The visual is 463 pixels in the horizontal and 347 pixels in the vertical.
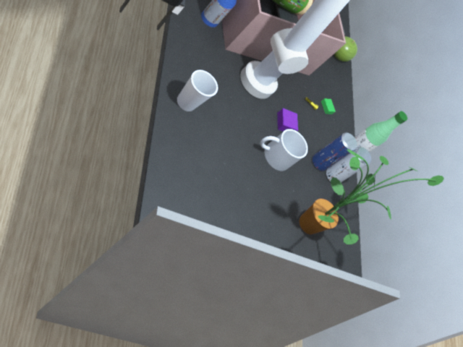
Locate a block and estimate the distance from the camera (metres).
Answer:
(287, 120), 1.857 metres

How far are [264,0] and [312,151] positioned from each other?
472 millimetres

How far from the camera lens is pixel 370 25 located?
8.954 ft

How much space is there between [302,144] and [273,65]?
8.82 inches

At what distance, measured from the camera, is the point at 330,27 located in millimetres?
1987

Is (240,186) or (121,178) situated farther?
(121,178)

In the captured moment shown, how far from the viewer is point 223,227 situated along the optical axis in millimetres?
1606

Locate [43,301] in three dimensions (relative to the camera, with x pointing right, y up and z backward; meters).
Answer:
(-0.544, -0.372, -1.958)

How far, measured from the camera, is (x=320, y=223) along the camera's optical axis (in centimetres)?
168.5

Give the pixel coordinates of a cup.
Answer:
(192,95)

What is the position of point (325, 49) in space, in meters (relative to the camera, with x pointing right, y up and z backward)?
(0.271, 0.356, -1.939)

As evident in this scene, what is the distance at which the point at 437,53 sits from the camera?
2302 millimetres

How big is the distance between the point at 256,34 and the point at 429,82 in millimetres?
749

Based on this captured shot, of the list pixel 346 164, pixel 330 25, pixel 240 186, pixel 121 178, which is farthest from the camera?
pixel 121 178

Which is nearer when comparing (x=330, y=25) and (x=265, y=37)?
(x=265, y=37)

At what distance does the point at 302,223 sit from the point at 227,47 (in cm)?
53.7

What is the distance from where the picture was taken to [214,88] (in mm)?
1673

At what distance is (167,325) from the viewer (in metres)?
1.911

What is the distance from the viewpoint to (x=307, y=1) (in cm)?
191.2
